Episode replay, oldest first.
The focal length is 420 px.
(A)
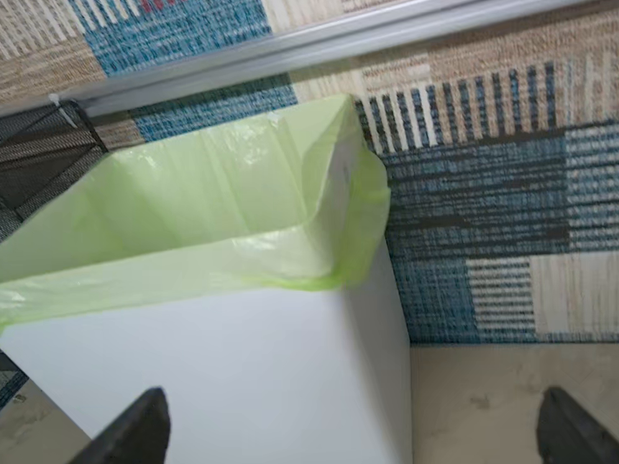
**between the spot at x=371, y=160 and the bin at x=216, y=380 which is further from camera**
The spot at x=371, y=160.

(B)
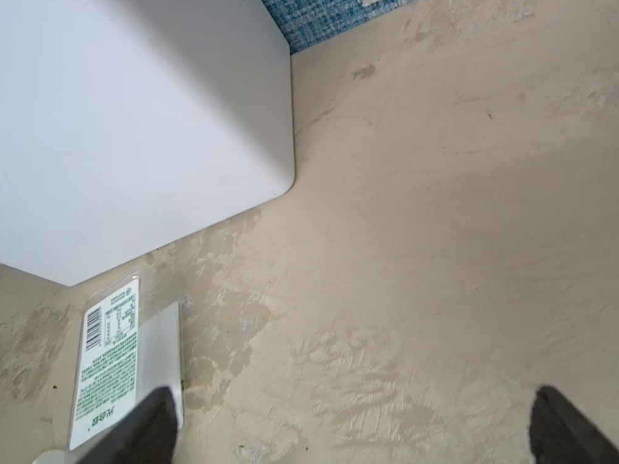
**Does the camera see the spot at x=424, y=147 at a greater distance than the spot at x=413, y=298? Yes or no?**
Yes.

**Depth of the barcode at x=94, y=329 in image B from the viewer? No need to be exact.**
Roughly 33 cm.

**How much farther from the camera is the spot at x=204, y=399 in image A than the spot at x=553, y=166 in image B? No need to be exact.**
11 cm.

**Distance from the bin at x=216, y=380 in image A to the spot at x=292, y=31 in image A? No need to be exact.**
Roughly 27 cm.

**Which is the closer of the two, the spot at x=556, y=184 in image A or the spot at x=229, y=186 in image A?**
The spot at x=556, y=184 in image A.

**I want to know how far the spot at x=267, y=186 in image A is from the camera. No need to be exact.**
Roughly 46 cm.

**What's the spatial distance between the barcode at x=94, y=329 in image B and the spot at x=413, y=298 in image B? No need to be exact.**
Roughly 23 cm.

